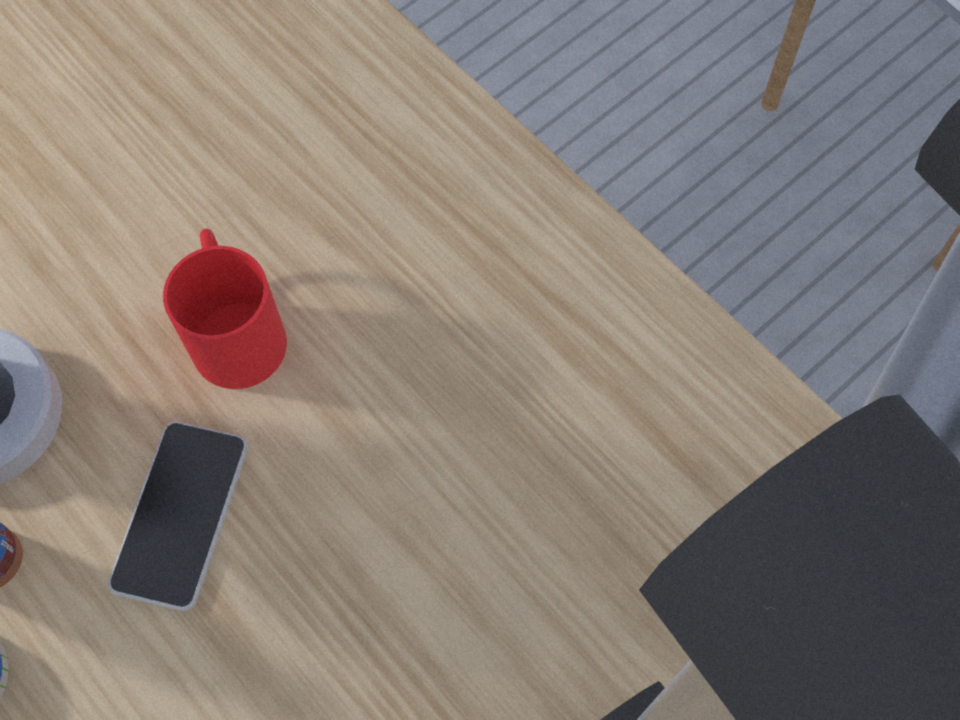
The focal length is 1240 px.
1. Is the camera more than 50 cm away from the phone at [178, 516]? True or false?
True
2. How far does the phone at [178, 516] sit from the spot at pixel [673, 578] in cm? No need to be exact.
Best guess: 66 cm.
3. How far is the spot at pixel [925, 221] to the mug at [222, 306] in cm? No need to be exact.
The distance is about 129 cm.
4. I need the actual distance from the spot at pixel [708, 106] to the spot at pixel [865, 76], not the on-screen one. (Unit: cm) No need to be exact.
That's roughly 27 cm.
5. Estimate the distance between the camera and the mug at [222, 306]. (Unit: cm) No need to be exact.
Looks like 103 cm.
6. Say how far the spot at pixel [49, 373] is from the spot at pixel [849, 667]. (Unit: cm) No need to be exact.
My estimate is 79 cm.
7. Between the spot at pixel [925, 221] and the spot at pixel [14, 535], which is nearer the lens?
The spot at pixel [14, 535], it seems.
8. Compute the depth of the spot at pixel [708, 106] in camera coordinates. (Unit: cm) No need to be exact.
Roughly 202 cm from the viewpoint.
